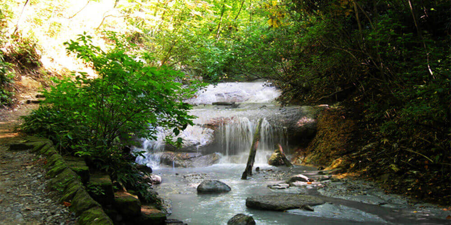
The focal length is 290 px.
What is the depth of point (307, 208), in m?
5.410
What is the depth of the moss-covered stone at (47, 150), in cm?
435.9
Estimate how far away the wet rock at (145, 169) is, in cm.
688.3
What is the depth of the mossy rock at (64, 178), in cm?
338.9
